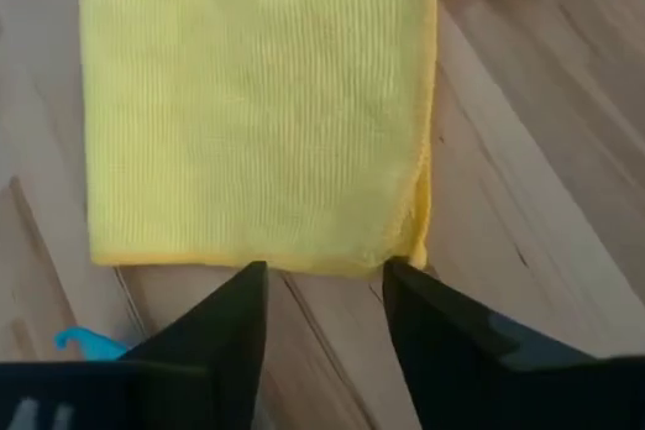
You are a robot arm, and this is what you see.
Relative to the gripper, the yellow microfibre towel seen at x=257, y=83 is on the left.
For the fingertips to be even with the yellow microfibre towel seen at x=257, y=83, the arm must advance 2.2 inches.
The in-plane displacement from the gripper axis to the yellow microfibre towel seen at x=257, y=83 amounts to 0.9 inches left and 1.9 inches up.
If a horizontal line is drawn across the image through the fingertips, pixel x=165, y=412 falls below it.
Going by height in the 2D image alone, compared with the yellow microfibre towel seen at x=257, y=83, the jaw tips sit lower.
